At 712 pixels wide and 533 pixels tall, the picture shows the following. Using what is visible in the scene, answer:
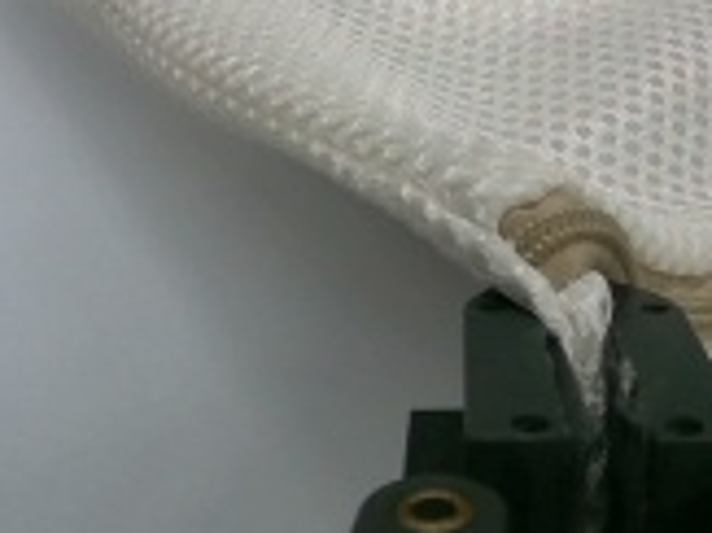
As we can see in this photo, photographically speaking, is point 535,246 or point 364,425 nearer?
point 535,246

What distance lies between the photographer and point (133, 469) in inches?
6.94

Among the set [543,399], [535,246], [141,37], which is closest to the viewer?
[543,399]

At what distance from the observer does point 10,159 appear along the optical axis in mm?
233

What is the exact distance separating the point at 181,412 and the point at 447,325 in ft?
0.202

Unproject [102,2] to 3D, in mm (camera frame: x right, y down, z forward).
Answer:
(-42, -44, 169)

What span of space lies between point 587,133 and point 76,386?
10.7cm

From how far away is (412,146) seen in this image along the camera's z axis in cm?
12.1

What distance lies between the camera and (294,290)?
21.5cm

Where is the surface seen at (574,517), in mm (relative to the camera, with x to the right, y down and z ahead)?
(19, 22, 79)

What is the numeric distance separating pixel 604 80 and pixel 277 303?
0.089m

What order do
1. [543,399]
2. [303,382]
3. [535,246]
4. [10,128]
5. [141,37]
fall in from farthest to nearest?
[10,128] > [303,382] > [141,37] > [535,246] > [543,399]

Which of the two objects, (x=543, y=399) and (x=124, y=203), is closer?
(x=543, y=399)

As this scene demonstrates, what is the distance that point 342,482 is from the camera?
0.589 ft

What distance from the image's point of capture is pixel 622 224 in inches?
5.01

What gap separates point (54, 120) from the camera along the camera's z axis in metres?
0.246

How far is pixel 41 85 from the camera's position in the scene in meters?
0.256

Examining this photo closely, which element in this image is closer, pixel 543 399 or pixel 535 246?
pixel 543 399

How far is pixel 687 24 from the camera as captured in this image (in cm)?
16.8

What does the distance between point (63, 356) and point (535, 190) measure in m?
0.115

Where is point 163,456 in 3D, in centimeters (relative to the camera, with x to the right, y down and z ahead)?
(-3.4, 3.5, 17.9)

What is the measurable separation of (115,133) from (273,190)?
0.042 metres

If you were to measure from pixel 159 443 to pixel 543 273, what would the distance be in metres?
0.099
